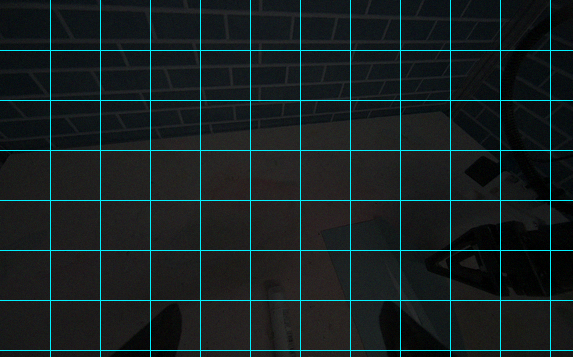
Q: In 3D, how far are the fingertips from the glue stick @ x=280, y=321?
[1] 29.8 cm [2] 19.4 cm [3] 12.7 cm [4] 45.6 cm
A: [2] 19.4 cm
